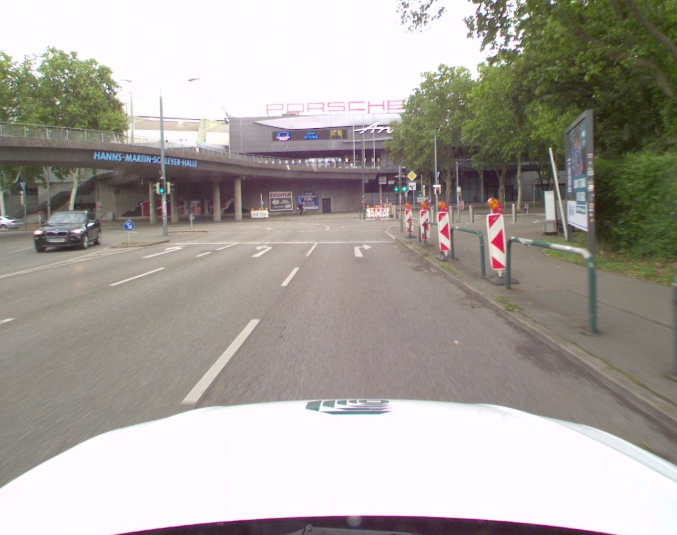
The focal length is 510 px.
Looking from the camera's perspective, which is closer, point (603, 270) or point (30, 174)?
point (603, 270)

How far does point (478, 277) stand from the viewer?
9.98 meters

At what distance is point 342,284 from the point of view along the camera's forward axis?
33.5ft

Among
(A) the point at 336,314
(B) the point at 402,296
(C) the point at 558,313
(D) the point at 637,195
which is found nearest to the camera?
(C) the point at 558,313

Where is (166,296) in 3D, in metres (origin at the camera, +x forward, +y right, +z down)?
(9.02, -3.00, 0.46)

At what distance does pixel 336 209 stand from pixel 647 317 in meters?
69.6

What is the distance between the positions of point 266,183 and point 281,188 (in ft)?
7.54

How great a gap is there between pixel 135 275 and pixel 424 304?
23.3 feet

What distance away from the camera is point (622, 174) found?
11625mm

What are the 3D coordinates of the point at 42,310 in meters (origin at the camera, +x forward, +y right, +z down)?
(7.88, -4.49, 0.62)

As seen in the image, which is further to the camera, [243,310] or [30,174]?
[30,174]

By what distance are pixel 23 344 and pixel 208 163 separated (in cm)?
4678

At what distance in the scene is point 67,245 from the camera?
20270 millimetres

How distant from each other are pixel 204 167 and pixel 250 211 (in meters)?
18.1

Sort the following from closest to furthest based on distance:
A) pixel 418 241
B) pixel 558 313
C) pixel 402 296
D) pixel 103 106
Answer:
pixel 558 313, pixel 402 296, pixel 418 241, pixel 103 106

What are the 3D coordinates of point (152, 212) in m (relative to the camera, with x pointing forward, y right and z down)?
(59.44, -21.76, -6.54)

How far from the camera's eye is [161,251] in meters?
17.8

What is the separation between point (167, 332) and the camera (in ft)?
21.1

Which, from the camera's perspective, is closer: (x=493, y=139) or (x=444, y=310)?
(x=444, y=310)

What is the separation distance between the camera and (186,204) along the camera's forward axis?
68141mm

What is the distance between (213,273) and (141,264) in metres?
3.27

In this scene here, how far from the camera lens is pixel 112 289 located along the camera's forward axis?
978 centimetres

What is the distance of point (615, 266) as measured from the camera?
10088mm
